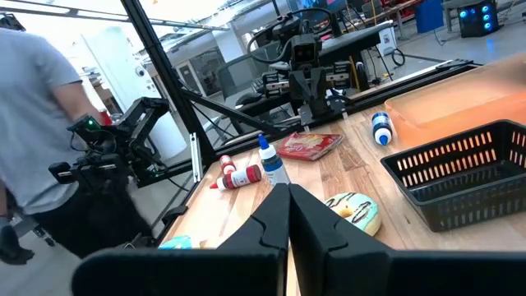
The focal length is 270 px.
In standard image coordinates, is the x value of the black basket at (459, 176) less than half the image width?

no

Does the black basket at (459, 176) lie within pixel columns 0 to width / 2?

no

